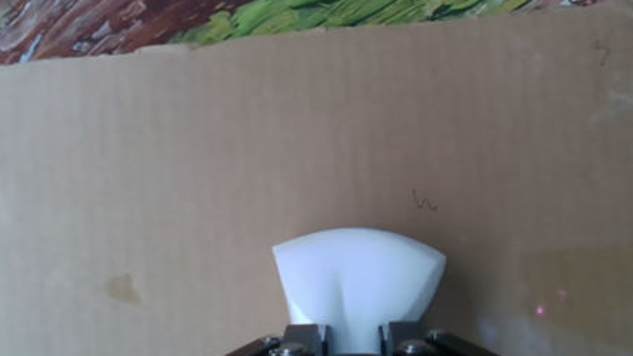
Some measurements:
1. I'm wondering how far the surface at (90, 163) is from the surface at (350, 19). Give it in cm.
Roughly 13.4 cm.
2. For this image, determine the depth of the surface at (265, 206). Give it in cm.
The camera is 29.0 cm from the surface at (265, 206).
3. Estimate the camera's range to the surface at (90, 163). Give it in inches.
Close to 11.8 in.
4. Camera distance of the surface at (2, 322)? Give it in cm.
Looks like 30.0 cm.
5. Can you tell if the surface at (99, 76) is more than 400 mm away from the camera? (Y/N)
N.
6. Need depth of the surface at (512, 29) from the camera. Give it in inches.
Roughly 11.1 in from the viewpoint.
